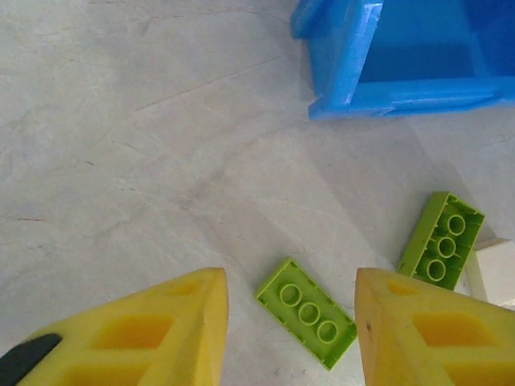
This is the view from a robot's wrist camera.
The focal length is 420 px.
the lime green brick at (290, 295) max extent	65 mm
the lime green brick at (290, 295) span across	30 mm
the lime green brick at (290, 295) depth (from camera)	246 mm
